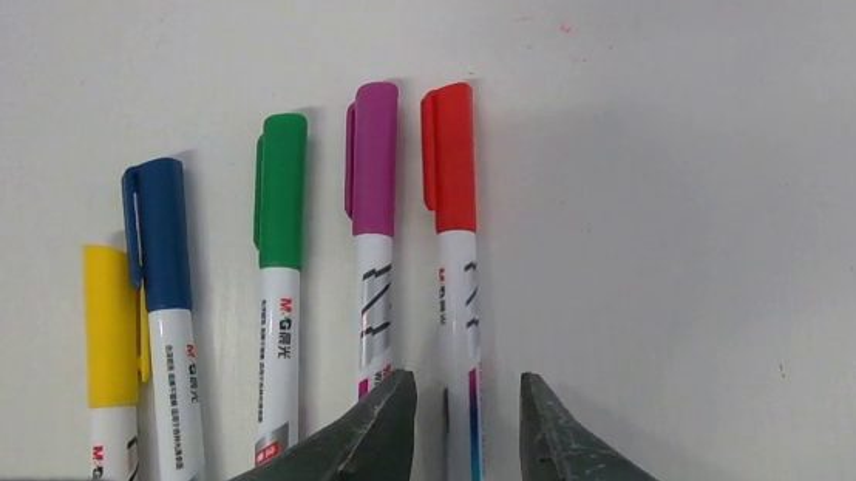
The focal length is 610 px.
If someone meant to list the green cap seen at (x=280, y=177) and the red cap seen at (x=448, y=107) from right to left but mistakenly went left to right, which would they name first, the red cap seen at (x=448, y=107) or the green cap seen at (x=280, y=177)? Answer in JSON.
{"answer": "the green cap"}
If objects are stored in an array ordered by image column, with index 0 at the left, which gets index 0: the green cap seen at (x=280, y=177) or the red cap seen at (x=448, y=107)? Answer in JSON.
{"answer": "the green cap"}
